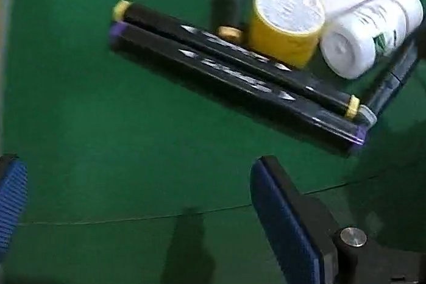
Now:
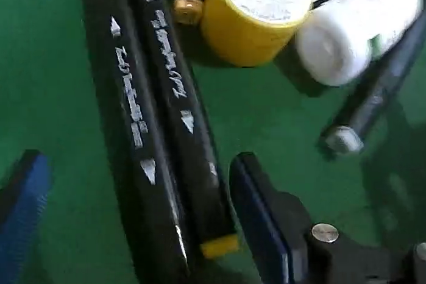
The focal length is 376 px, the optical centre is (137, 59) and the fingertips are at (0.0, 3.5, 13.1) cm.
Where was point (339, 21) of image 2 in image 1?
[350, 29]
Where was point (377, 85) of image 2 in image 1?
[387, 78]
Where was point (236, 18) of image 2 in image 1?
[271, 31]
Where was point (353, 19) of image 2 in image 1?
[361, 26]
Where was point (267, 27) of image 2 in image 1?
[294, 36]
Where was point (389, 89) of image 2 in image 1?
[398, 81]
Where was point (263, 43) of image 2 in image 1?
[293, 50]
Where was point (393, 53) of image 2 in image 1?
[401, 51]
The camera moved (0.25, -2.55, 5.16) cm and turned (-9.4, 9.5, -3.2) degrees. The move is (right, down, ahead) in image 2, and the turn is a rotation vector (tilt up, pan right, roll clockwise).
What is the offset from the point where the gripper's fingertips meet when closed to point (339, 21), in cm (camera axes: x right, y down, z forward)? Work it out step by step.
In image 1: (350, 29)
Lens distortion: too large to triangulate
Depth by eye: about 13.7 cm
Right of the camera: about 8.2 cm
Down from the camera: about -1.6 cm
From the fingertips = (right, down, depth) - fingertips = (8.2, -1.6, 13.7) - (0.0, 3.5, 13.1) = (8.2, -5.1, 0.6) cm
Between the fingers? no
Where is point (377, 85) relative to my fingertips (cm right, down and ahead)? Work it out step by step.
In image 1: (387, 78)
Lens distortion: too large to triangulate
Depth by eye: about 14.4 cm
Right of the camera: about 10.8 cm
Down from the camera: about 1.2 cm
From the fingertips = (right, down, depth) - fingertips = (10.8, 1.2, 14.4) - (0.0, 3.5, 13.1) = (10.8, -2.3, 1.3) cm
Between the fingers? no
